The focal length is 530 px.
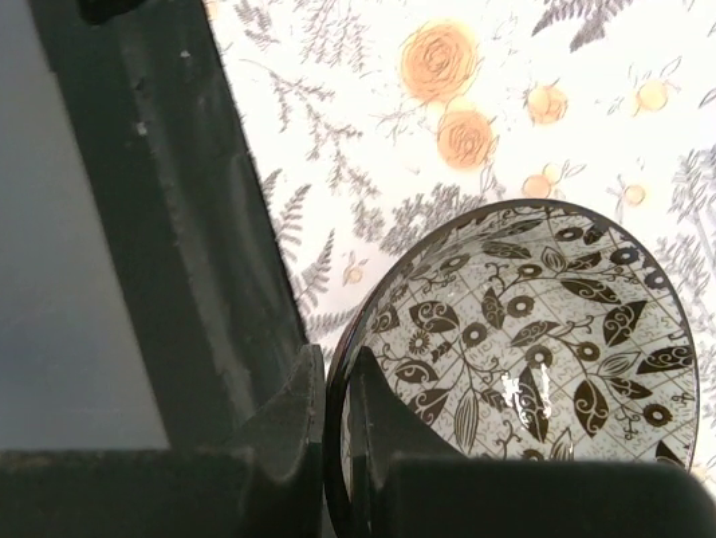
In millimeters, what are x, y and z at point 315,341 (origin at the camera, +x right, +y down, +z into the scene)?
(-24, 41, 299)

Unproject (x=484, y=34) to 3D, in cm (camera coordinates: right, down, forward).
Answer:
(6.1, -11.2, 25.7)

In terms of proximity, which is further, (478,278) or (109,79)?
(109,79)

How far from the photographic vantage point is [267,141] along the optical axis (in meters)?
0.300

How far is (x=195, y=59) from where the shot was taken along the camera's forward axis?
31.2 centimetres

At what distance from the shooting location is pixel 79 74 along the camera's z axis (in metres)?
0.342

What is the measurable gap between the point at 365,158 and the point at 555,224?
0.482 ft

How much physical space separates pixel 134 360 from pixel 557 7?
31.6cm

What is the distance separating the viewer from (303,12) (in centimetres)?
28.7

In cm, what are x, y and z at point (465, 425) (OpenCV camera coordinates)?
(3.6, 5.2, 17.3)

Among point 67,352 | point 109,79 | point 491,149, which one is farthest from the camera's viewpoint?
point 67,352

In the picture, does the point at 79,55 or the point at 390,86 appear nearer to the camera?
the point at 390,86

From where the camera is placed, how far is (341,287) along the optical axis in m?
0.291

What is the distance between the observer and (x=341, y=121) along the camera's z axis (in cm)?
28.4

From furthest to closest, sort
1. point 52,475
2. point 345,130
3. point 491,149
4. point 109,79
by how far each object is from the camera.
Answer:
point 109,79, point 345,130, point 491,149, point 52,475

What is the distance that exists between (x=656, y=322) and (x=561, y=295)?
0.094 feet

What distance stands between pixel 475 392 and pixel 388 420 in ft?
0.309

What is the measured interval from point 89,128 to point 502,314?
299mm

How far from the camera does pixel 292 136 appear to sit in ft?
0.965

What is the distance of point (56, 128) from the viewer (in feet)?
1.158

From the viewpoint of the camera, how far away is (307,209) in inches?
11.59

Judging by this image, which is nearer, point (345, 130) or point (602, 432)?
point (602, 432)

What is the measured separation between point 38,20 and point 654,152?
38.2cm
